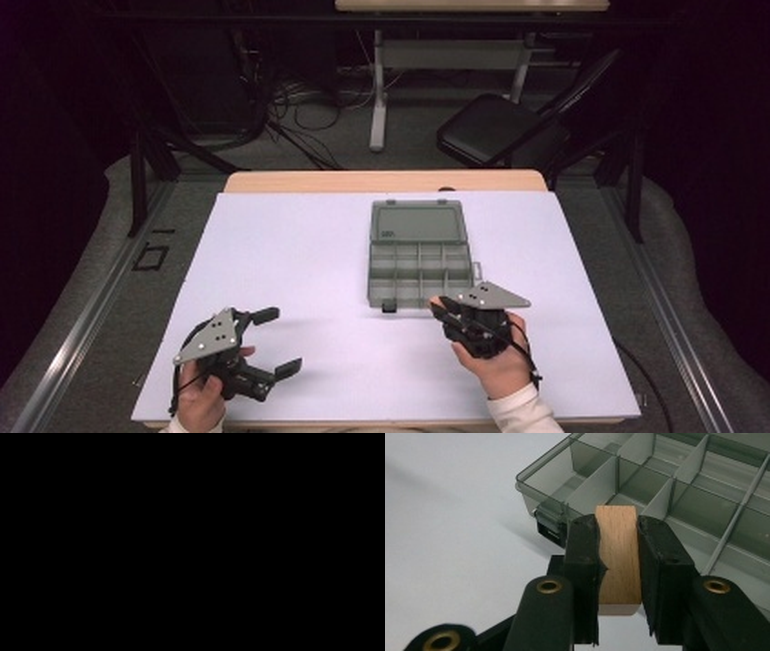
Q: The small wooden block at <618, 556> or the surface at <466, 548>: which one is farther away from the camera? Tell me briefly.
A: the surface at <466, 548>
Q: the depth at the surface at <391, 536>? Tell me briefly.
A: 25.3 cm or so.
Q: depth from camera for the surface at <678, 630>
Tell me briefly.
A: The surface at <678, 630> sits about 7.9 cm away.
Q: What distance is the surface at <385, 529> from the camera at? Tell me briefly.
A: Estimated at 25.9 cm.
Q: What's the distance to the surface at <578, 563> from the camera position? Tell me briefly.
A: It's roughly 7.5 cm from the lens.
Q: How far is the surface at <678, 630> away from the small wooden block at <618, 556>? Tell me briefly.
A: That's roughly 2.7 cm.
